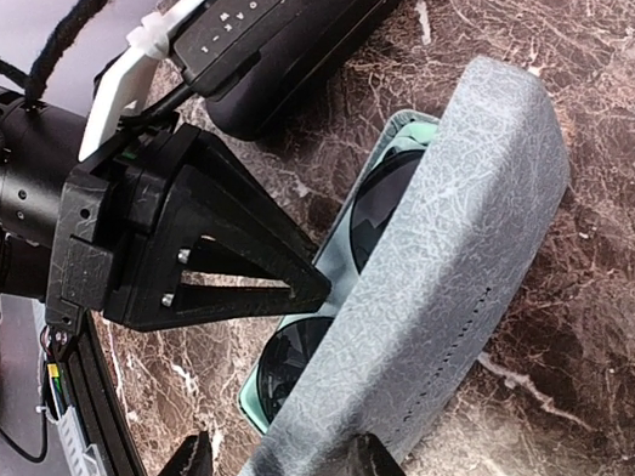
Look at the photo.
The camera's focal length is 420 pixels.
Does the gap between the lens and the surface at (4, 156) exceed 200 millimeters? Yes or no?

no

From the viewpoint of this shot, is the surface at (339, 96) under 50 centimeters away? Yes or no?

yes

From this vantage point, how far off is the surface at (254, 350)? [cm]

21.4 centimeters

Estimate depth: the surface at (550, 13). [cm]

15.6 centimeters

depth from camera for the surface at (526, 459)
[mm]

128 millimeters

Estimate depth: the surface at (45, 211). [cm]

12.7 centimeters

